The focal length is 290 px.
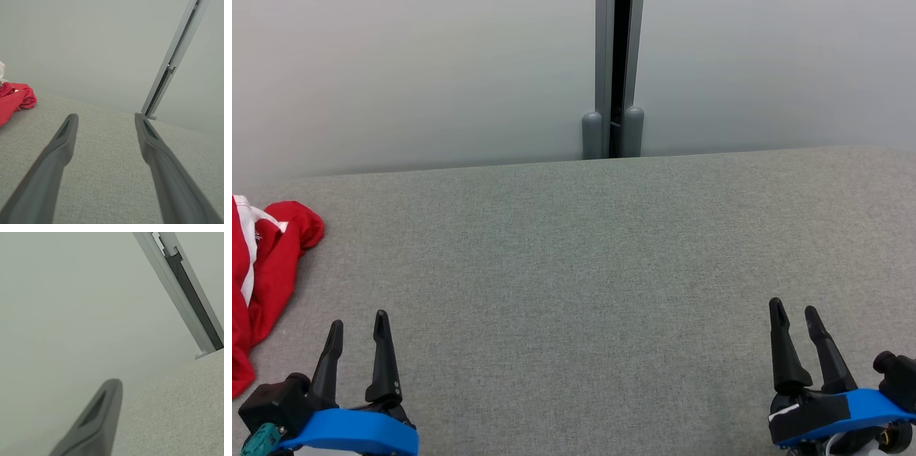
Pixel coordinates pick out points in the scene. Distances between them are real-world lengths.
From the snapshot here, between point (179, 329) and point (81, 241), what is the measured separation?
0.30m

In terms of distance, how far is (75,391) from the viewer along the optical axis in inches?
35.13

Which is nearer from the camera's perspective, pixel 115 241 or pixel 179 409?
pixel 179 409

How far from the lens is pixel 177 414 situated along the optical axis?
0.33m

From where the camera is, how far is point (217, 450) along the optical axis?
0.775ft

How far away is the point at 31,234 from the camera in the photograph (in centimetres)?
74.1

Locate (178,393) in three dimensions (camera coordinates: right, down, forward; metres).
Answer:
(0.085, 0.065, 0.372)

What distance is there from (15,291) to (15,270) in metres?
0.05

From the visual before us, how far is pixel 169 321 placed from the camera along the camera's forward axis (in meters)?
0.74

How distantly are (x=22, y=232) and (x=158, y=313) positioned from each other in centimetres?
35.5

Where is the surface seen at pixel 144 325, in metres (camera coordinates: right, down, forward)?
(0.083, -0.048, 0.757)

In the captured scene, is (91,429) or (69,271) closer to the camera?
(91,429)

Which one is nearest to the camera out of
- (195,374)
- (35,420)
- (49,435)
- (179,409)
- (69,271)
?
(179,409)

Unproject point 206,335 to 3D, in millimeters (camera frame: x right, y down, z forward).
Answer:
(242, -25, 733)

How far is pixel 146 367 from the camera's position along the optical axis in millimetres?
804

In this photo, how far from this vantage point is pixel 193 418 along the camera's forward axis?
299 mm

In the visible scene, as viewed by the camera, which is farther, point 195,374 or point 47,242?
point 47,242

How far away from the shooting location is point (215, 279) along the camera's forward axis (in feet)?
2.19

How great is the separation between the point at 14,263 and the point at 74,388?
14.11 inches

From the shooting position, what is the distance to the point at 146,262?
0.69 metres

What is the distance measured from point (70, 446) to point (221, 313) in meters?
0.69

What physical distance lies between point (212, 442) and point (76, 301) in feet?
1.94

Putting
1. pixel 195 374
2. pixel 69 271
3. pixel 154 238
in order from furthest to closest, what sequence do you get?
pixel 69 271 → pixel 154 238 → pixel 195 374
